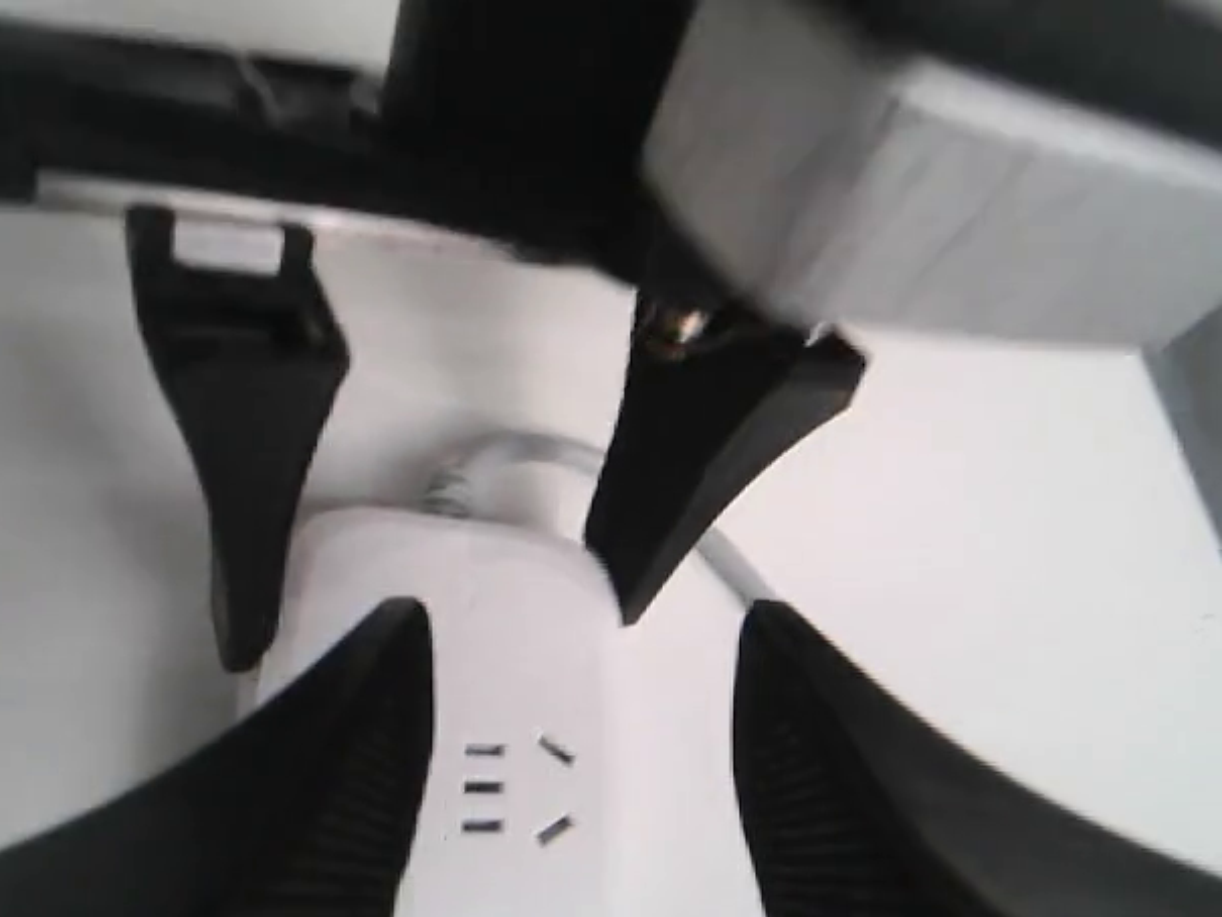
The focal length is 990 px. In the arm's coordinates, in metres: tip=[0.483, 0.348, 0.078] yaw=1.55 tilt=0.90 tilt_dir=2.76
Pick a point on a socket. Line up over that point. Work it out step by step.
Socket: pixel (516, 786)
Going straight down, the gripper lands at: (370, 807)
Gap right in the image ≈ 0.020 m
Gap up in the image ≈ 0.002 m
Image right, in the arm's axes = (cos(yaw), sin(yaw)) = (cos(1.55), sin(1.55)) = (0.021, 1.000)
Image up, in the arm's axes = (-sin(yaw), cos(yaw)) = (-1.000, 0.021)
Move = gap right × image right + gap up × image up = 0.020 × (0.021, 1.000) + 0.002 × (-1.000, 0.021) = (-0.002, 0.020) m
Target = tip + move = (0.483, 0.348) + (-0.002, 0.020) = (0.481, 0.368) m
Distance to move = √((-0.002)² + 0.020²) = 0.02010 m
Lined up before moving (within 0.02 m)? 0.02010 ≥ 0.02, so no
